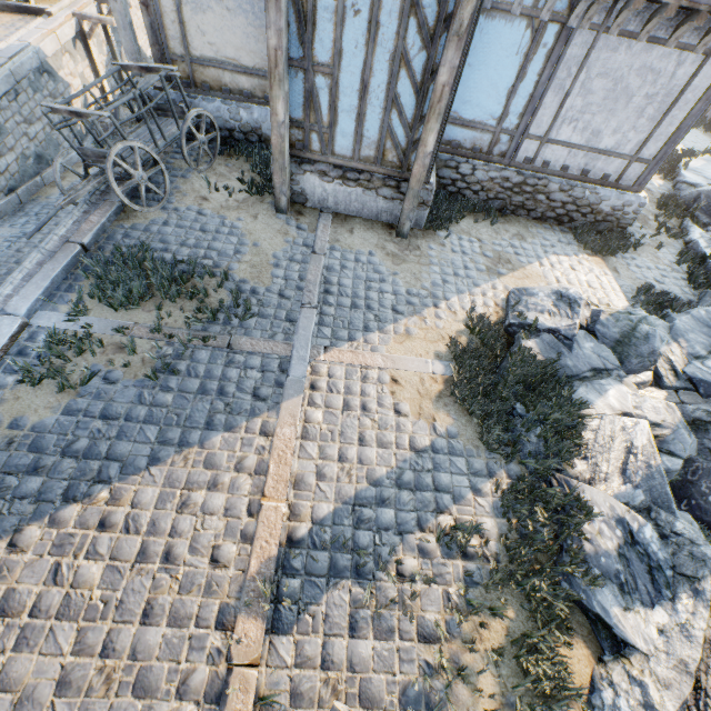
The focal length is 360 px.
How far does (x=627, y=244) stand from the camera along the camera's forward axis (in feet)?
27.5

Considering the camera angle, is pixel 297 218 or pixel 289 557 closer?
pixel 289 557

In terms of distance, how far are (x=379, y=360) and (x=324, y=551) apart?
2.76m

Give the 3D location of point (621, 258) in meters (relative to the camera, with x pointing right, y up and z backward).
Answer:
(6.23, 2.28, -8.32)

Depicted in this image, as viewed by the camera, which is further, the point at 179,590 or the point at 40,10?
the point at 40,10

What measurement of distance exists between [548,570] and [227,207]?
8.11 metres

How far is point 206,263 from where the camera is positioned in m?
6.36

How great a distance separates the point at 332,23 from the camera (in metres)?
5.46

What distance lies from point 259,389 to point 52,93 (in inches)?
567

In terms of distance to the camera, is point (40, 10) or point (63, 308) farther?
point (40, 10)

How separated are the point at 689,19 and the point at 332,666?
34.2 feet

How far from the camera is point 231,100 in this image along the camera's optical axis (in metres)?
8.25

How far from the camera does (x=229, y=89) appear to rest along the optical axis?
812 centimetres

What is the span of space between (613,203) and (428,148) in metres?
5.19

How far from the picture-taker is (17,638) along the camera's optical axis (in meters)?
3.20

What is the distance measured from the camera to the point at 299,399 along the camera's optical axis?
195 inches

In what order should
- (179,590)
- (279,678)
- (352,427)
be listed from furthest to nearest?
(352,427)
(179,590)
(279,678)

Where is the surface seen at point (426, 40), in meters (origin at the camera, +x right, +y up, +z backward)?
(1.08, 4.81, -5.43)

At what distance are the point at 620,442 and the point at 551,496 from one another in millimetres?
1431

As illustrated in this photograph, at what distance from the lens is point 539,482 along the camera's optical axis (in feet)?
15.6

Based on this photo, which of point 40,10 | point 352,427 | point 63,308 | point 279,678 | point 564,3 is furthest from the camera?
point 40,10

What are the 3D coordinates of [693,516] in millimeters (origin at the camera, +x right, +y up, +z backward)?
(5661, -2686, -5949)

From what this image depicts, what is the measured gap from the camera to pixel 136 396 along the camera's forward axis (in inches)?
185
